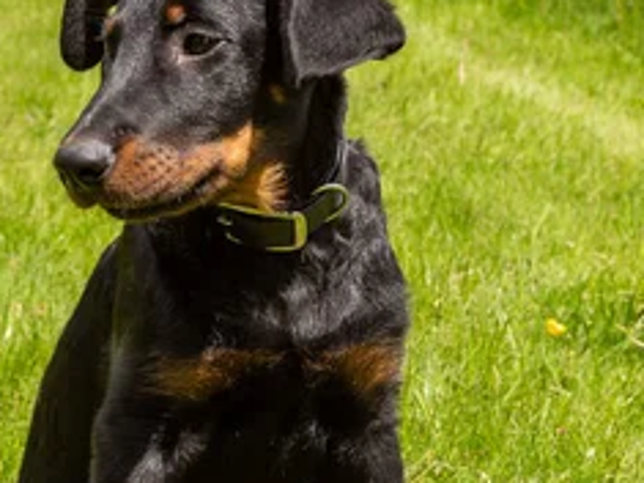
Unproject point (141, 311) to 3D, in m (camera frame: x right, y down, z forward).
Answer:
(-0.31, 0.12, 2.20)

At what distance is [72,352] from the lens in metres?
2.54

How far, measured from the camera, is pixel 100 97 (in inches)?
86.9

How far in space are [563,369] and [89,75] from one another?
3.91m

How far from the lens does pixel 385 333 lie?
225 cm

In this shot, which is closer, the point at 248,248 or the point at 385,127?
the point at 248,248

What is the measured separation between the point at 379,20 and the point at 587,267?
7.30ft

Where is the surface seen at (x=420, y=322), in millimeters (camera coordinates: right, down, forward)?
(291, 242, 3911)

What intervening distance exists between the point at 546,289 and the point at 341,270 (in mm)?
2006

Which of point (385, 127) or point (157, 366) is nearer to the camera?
point (157, 366)

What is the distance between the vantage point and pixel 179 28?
7.51ft

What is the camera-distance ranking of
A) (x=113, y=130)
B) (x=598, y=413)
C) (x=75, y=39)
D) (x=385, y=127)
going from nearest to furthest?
1. (x=113, y=130)
2. (x=75, y=39)
3. (x=598, y=413)
4. (x=385, y=127)

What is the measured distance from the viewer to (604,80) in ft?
23.0

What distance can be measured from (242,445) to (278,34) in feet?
2.37

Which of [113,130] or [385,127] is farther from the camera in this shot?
[385,127]

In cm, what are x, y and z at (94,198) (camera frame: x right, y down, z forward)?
(-35, -7, 200)

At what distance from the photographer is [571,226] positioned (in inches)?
186

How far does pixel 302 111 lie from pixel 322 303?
0.37m

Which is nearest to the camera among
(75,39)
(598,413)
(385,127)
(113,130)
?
(113,130)

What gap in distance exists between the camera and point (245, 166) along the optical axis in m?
2.24

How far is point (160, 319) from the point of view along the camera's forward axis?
7.07ft

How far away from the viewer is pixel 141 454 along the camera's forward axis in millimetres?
2125

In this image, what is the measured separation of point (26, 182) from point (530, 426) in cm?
243
